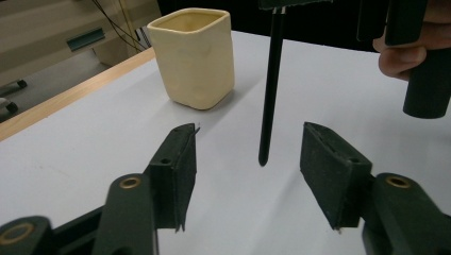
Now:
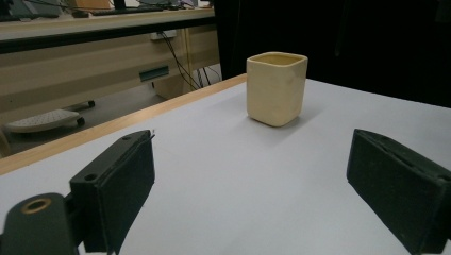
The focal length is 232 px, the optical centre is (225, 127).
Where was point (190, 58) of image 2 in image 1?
[128, 16]
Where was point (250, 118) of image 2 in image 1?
[173, 101]
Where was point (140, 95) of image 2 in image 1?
[82, 65]
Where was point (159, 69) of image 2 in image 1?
[90, 34]
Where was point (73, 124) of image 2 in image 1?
[4, 112]
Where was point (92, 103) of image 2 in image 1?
[22, 83]
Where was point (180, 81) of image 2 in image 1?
[121, 45]
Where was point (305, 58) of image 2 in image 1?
[226, 15]
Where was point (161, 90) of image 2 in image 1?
[104, 57]
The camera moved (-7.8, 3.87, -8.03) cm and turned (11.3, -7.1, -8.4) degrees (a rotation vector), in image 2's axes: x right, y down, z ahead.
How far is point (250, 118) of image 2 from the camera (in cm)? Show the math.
Match in image 1: (173, 101)
Lens distortion: small
With the camera's turn undone = (173, 101) rotated by (-11.3, 7.1, 8.4) degrees = (204, 142)
Shift in x = 204 - 250 = -46 px
Pixels from centre = 204 - 225 = -21 px
Depth = (focal length * move right - pixels from centre * move ahead) / shift = (232 * (-7.8) - (-21) * (-8.03)) / (-46) = (-1809.6 - 168.63) / (-46) = -1978.23 / (-46) = 43.0 cm
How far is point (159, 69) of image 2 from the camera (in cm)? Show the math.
Match in image 1: (90, 34)
Lens distortion: small
With the camera's turn undone = (90, 34) rotated by (-11.3, 7.1, 8.4) degrees = (143, 73)
Shift in x = 143 - 159 = -16 px
Pixels from centre = 143 - 225 = -82 px
Depth = (focal length * move right - pixels from centre * move ahead) / shift = (232 * (-7.8) - (-82) * (-8.03)) / (-16) = (-1809.6 - 658.46) / (-16) = -2468.06 / (-16) = 154.3 cm
